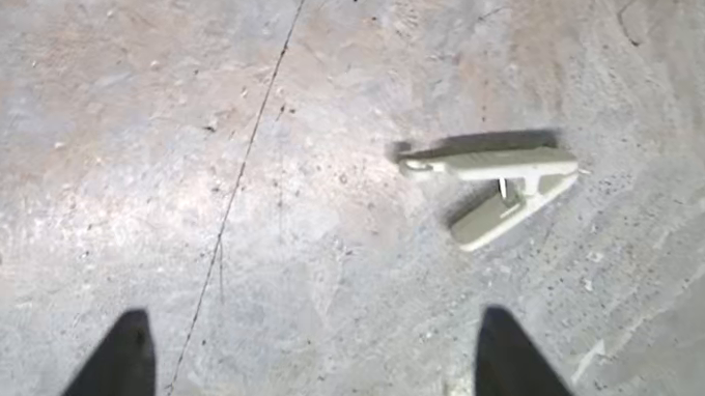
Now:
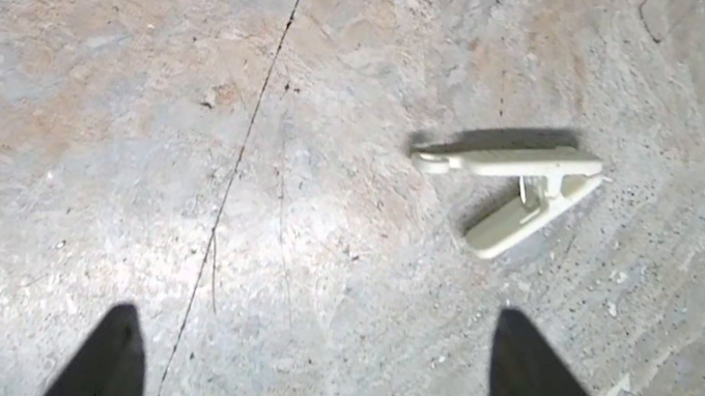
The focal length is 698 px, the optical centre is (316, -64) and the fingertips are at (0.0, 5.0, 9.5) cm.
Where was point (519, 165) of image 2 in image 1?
[499, 168]
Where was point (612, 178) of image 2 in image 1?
[589, 171]
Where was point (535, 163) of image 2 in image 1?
[514, 166]
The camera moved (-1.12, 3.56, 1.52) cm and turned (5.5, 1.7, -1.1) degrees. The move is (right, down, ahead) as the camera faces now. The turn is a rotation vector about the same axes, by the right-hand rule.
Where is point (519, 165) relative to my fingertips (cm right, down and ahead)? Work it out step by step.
Same point in image 1: (499, 168)
Lens distortion: small
With the camera's turn undone = (499, 168) rotated by (-5.5, -1.7, 1.1) degrees = (478, 246)
Parallax in y = 246 - 165 = 81 px
Pixels from centre = 246 - (-64) = 310 px
Depth = (focal length * move down - pixels from centre * move ahead) / parallax = (698 * 3.56 - 310 * 1.52) / 81 = (2484.88 - 471.2) / 81 = 2013.68 / 81 = 24.9 cm
Right of the camera: about 7.2 cm
Down from the camera: about 7.6 cm
Offset = (right, down, depth) - fingertips = (7.2, 7.6, 24.9) - (0.0, 5.0, 9.5) = (7.2, 2.6, 15.4) cm
Between the fingers? no
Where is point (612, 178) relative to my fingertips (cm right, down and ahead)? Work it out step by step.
Same point in image 1: (589, 171)
Lens distortion: small
With the camera's turn undone = (589, 171) rotated by (-5.5, -1.7, 1.1) degrees = (570, 250)
Parallax in y = 250 - 178 = 72 px
Pixels from centre = 250 - (-64) = 314 px
Depth = (focal length * move down - pixels from centre * move ahead) / parallax = (698 * 3.56 - 314 * 1.52) / 72 = (2484.88 - 477.28) / 72 = 2007.6 / 72 = 27.9 cm
Right of the camera: about 11.8 cm
Down from the camera: about 9.0 cm
Offset = (right, down, depth) - fingertips = (11.8, 9.0, 27.9) - (0.0, 5.0, 9.5) = (11.8, 4.0, 18.4) cm
Between the fingers? no
